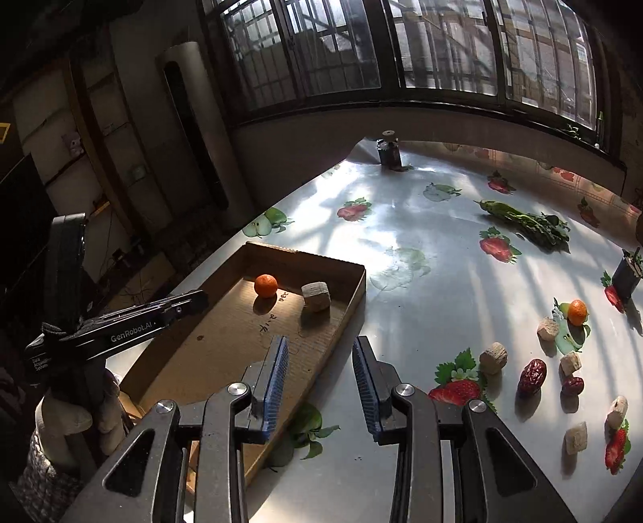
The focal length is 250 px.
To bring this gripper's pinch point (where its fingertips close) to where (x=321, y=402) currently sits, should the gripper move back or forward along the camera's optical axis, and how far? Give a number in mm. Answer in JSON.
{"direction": "forward", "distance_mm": 86}

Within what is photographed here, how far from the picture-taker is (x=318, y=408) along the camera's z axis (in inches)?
8.35

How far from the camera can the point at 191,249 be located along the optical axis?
171.2 centimetres

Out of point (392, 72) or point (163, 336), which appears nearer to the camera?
point (163, 336)

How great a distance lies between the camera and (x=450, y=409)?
0.069 m

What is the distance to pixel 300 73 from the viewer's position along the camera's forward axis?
1.236m

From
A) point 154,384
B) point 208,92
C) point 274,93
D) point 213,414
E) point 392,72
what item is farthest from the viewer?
point 274,93

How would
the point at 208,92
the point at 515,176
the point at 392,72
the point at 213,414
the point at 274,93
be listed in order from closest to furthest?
the point at 213,414 → the point at 515,176 → the point at 392,72 → the point at 208,92 → the point at 274,93

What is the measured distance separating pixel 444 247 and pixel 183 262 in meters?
1.580

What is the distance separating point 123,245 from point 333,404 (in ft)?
6.738

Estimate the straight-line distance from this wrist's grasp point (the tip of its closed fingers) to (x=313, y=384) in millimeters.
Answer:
123

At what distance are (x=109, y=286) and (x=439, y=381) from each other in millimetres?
1921

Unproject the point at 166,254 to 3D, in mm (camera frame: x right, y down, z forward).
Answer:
(-1068, -168, 1513)

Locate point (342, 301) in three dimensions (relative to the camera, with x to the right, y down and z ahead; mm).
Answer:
(30, 28, 299)

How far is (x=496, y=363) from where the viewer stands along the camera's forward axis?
0.576 feet

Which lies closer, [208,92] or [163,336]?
[163,336]

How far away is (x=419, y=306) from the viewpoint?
27.0cm

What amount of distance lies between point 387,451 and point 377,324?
14.0 centimetres

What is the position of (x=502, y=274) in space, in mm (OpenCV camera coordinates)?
(252, -4, 268)

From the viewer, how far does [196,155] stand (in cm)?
154.3

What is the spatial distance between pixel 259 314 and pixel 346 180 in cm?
40.7

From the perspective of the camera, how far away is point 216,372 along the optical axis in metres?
0.256

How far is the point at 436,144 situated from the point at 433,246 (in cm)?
40.0

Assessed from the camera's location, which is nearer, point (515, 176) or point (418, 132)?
point (515, 176)

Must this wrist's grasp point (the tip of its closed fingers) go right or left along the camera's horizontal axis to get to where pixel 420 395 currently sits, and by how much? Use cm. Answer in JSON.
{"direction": "right", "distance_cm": 3.4}

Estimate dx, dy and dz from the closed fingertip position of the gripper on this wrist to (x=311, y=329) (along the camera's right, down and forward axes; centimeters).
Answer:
(-0.8, 2.2, 14.9)

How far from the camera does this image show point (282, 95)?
149.5 cm
